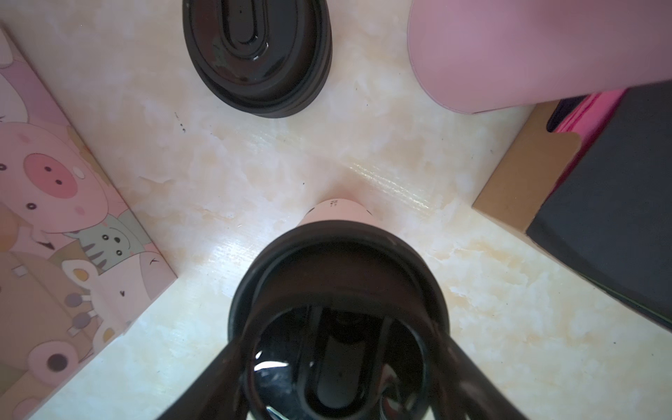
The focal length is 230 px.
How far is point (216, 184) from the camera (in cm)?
19.0
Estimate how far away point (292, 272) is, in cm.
7.8
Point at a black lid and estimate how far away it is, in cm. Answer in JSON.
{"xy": [257, 44], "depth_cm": 12.9}
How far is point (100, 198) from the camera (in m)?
0.18
